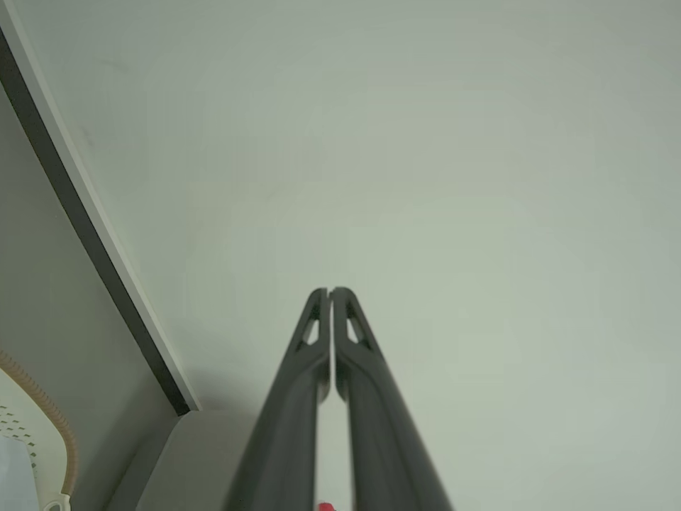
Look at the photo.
Judging from the image, how far is pixel (598,485) from pixel (584,365)?
1) 303 mm 2) 494 mm
Answer: 2)
Judging from the image, how far is pixel (125,210) from pixel (669,218)?
1) 1405 mm 2) 910 mm
Answer: 2)
Judging from the image, how far is pixel (540,123) from pixel (169,130)?
1) 553 mm 2) 264 mm 3) 382 mm 4) 802 mm
Answer: 1)
Report the depth value at pixel (584,365).
1) 405 mm 2) 721 mm 3) 2287 mm 4) 1284 mm
Answer: 2)
What's the distance to pixel (669,218) from the camera position?
1) 972 mm 2) 564 mm
Answer: 2)
What's the z-distance of pixel (125,210) from the camera?
1) 591 mm 2) 75 mm 3) 150 mm 4) 297 mm
Answer: 1)
How much extra depth does pixel (598,485) have over pixel (169,130)?
1) 669 mm 2) 1134 mm 3) 395 mm 4) 1923 mm
Answer: 3)
Guess how far pixel (540,123) is from the lens.
1) 263 mm 2) 1006 mm 3) 515 mm 4) 1965 mm
Answer: 3)
